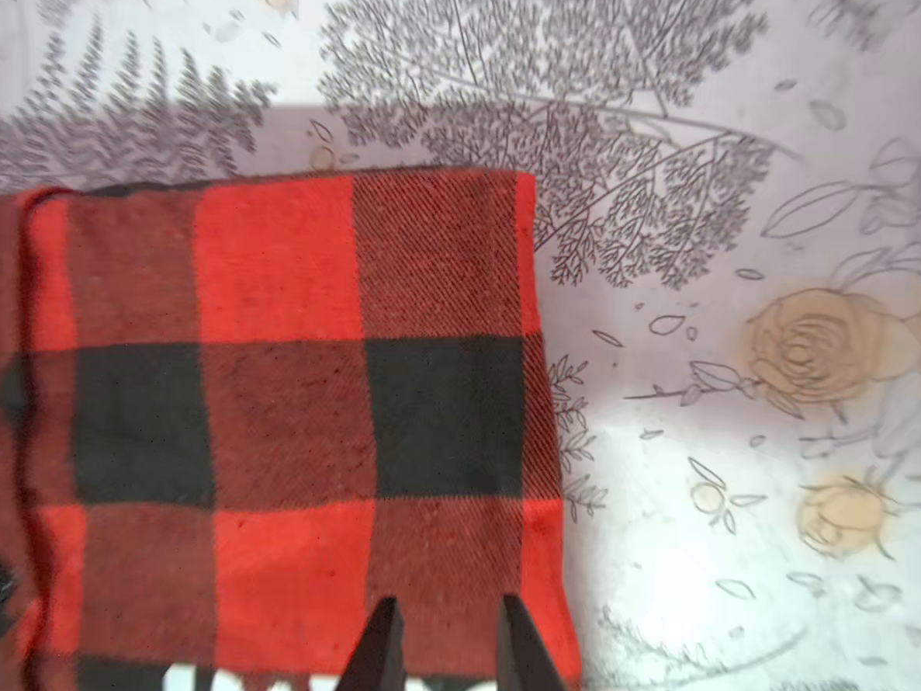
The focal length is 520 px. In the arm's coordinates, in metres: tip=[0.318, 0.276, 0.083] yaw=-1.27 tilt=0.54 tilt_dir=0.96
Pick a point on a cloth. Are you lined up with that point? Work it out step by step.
Cloth: at (181, 416)
Going straight down, the gripper lands at: (494, 543)
Offset right in the image ≈ -0.082 m
Offset up in the image ≈ 0.027 m
Image right, in the arm's axes = (cos(yaw), sin(yaw)) = (cos(-1.27), sin(-1.27)) = (0.296, -0.955)
Image up, in the arm's axes = (-sin(yaw), cos(yaw)) = (0.955, 0.296)
Move = offset right · image right + offset up · image up = -0.082 · (0.296, -0.955) + 0.027 · (0.955, 0.296) = (0.002, 0.086) m
Target = tip + move = (0.318, 0.276) + (0.002, 0.086) = (0.320, 0.362) m
Length of the move = √(0.002² + 0.086²) = 0.086 m
Lined up (within 0.02 m)? 0.086 ≥ 0.02, so no
